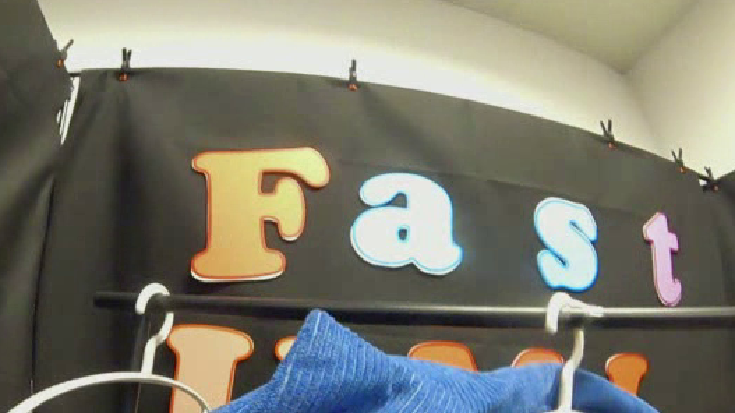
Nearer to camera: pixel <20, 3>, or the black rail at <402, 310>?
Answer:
black rail at <402, 310>
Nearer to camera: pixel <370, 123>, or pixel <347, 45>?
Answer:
pixel <370, 123>
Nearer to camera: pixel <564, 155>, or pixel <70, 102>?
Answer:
pixel <70, 102>
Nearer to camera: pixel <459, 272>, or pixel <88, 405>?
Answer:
pixel <88, 405>
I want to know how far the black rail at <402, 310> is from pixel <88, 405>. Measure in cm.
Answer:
73.5
